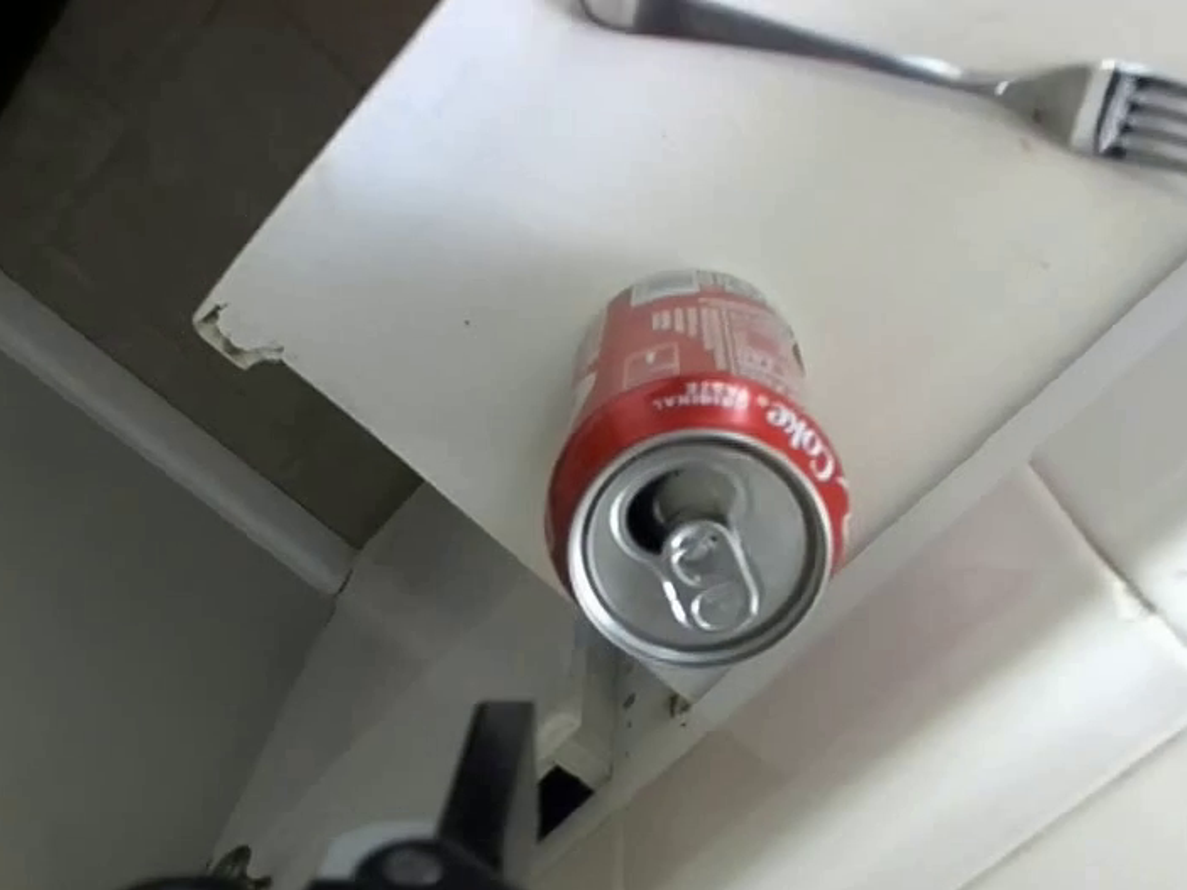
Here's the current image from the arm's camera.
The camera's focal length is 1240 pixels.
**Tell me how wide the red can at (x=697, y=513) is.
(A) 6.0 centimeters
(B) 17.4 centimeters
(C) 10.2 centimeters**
(A)

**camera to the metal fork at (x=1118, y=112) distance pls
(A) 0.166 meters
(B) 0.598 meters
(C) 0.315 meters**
(C)

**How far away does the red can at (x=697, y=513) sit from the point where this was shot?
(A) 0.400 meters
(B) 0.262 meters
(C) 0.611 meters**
(B)

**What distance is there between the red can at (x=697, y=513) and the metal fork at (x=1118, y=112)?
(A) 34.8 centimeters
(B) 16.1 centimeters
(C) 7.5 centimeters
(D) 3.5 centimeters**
(B)

